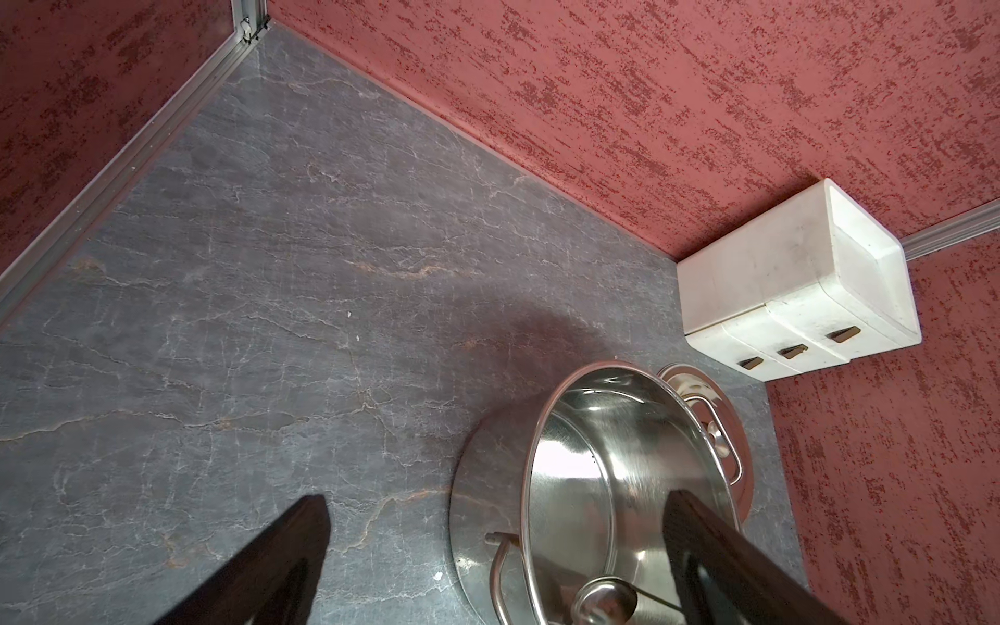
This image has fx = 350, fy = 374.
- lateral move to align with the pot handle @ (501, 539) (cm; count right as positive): 0.4
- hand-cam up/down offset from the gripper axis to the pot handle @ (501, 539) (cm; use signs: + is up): -18.0
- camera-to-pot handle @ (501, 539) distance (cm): 26.9
